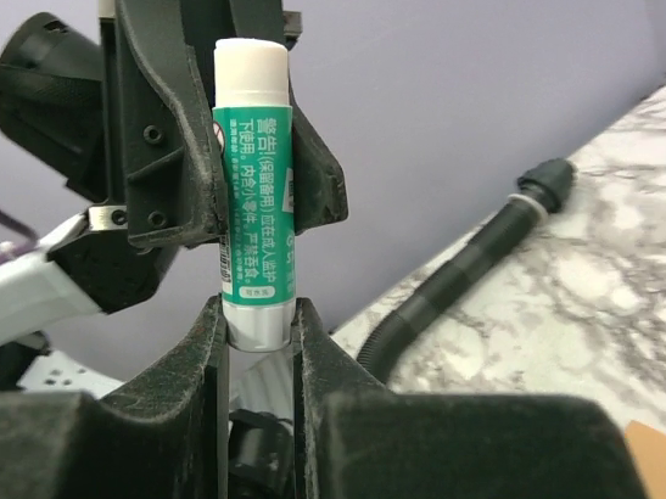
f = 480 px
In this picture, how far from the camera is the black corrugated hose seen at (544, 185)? 0.604 m.
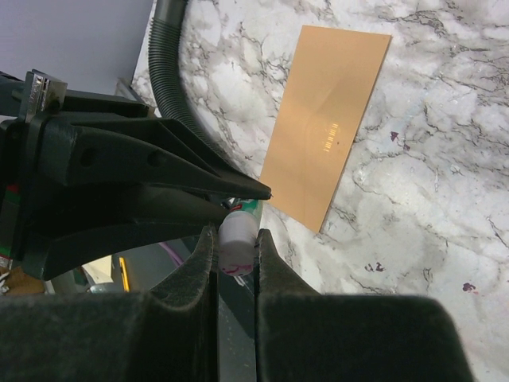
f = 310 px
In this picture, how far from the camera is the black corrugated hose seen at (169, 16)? 0.492 m.
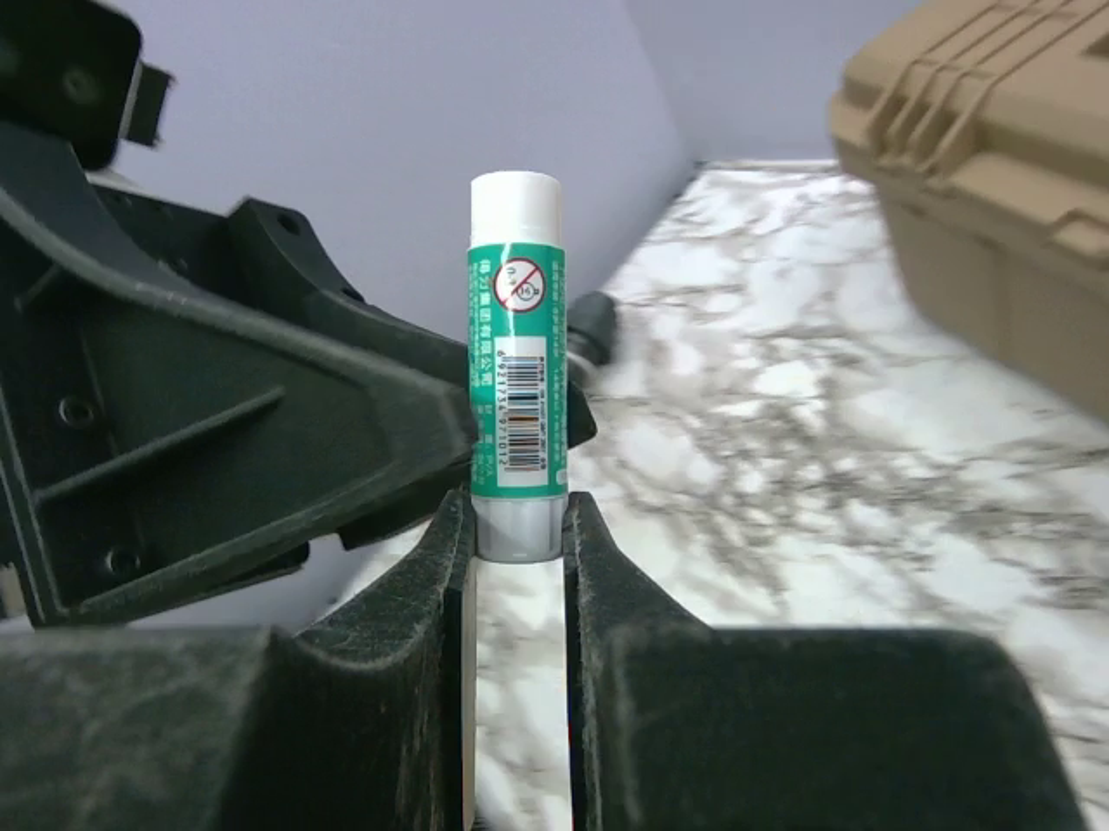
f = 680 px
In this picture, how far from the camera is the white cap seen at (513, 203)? 0.122 m.
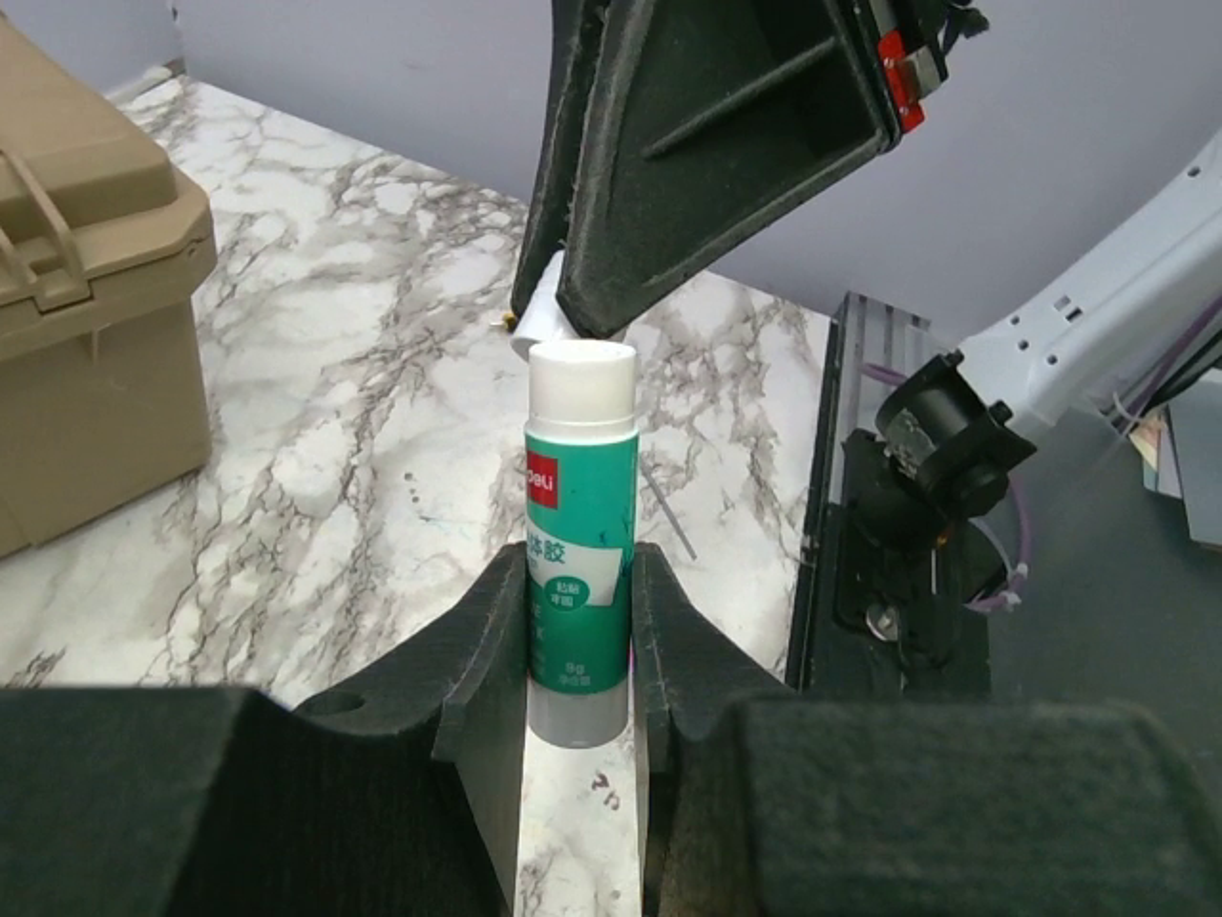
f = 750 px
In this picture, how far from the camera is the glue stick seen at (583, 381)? 0.116 m.
